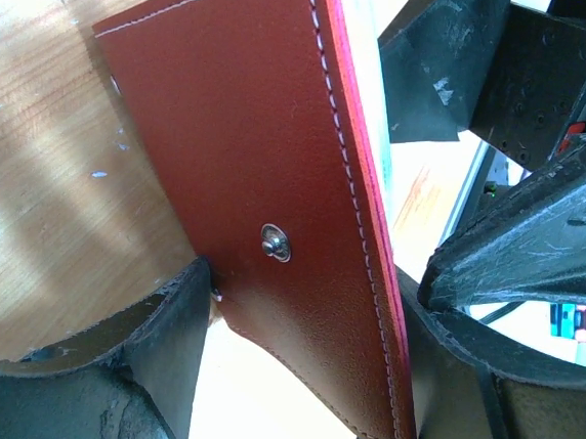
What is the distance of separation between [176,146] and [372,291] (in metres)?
0.059

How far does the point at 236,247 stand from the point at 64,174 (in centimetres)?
4.9

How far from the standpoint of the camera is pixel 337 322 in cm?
9.6

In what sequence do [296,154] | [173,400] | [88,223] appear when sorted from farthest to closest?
[88,223], [173,400], [296,154]

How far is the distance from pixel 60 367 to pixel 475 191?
0.403 m

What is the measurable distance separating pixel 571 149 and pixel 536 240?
2.0 centimetres

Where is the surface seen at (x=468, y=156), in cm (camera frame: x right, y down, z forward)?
(16.1, -5.8, 40.3)

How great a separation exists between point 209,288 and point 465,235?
0.079 meters

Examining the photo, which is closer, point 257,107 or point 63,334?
point 257,107

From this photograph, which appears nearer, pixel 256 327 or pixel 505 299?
pixel 505 299

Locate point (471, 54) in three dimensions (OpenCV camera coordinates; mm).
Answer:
(64, -59, 157)

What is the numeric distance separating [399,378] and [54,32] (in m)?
0.117

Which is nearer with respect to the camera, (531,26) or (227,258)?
(227,258)

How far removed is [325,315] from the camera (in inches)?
3.85

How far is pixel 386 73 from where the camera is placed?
147mm

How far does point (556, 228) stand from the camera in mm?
93

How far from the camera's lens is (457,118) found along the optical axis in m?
0.173

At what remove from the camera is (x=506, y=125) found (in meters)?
0.165

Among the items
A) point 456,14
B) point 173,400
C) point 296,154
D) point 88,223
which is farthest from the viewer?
point 456,14

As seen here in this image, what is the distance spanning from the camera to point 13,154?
10.6 cm

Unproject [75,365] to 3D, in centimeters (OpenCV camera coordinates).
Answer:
(-3.2, 2.1, 6.5)

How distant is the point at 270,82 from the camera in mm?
72

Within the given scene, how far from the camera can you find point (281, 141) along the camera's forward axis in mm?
78
